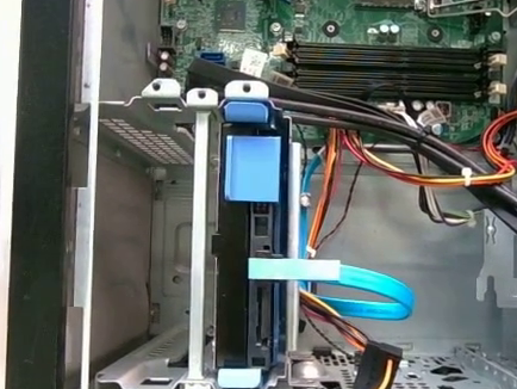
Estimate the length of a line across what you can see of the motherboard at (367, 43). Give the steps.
Physical span ≈ 24.0 cm
Edge pixels: (161, 43), (502, 43)
Span in the image = 502 - 161 = 341 px
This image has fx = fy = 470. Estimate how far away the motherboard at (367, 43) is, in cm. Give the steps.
Distance from the camera = focal length × physical span / span in the image = 470 × 24.0 / 341 = 33.1 cm
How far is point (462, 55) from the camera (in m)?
0.331
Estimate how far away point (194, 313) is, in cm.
18.8
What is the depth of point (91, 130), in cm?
17.7
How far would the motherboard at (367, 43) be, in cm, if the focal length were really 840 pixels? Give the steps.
Distance from the camera = focal length × physical span / span in the image = 840 × 24.0 / 341 = 59.1 cm
